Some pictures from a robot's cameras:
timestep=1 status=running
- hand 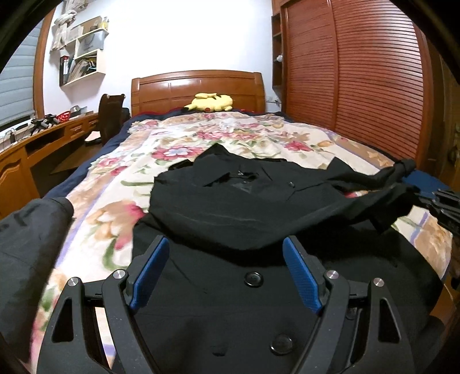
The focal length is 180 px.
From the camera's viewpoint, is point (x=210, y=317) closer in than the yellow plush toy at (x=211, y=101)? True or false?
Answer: true
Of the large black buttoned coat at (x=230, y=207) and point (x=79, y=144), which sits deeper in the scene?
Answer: point (x=79, y=144)
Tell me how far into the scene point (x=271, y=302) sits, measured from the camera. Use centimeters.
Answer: 17.6 centimeters
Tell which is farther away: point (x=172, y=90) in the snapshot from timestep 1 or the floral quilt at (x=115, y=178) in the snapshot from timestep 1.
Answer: point (x=172, y=90) in the snapshot from timestep 1
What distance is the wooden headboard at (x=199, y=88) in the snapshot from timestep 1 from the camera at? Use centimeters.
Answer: 150.7 centimeters
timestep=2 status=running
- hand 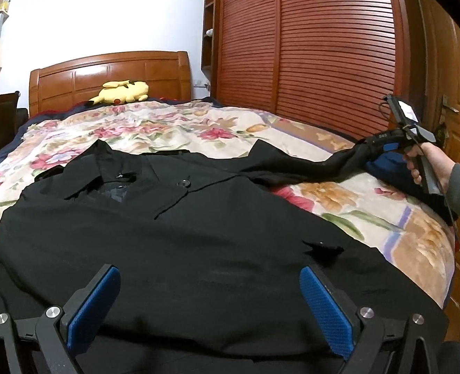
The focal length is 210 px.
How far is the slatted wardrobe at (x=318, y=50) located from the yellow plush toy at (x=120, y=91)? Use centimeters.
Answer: 128.6 centimeters
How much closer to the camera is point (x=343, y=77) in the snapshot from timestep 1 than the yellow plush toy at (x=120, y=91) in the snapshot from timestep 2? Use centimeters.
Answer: 54.4 centimeters
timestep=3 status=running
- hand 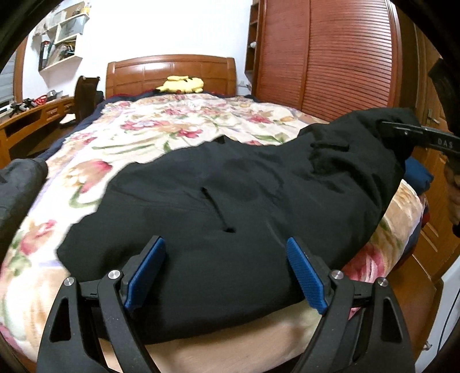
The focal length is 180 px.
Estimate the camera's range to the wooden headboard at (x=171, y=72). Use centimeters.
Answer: 140.3 centimeters
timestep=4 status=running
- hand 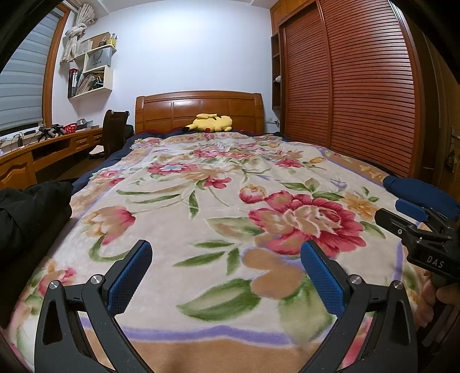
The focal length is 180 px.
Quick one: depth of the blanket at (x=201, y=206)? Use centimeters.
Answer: 39.9 centimeters
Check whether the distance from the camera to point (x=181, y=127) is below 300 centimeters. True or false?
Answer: true
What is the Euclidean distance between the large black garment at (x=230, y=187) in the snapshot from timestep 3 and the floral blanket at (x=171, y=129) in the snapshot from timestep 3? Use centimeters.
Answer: 46.1 centimeters
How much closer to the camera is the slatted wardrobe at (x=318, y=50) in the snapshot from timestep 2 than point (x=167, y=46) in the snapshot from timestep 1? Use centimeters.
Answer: 52.2 centimeters
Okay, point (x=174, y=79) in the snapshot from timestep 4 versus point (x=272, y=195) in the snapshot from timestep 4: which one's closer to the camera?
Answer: point (x=272, y=195) in the snapshot from timestep 4
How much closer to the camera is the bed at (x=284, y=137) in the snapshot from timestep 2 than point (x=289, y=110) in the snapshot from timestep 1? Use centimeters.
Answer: 80.1 centimeters
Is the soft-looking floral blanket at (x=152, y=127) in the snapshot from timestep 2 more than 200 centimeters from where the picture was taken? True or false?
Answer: false
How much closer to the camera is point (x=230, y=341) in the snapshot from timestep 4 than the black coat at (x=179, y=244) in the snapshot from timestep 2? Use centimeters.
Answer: 9.9 centimeters
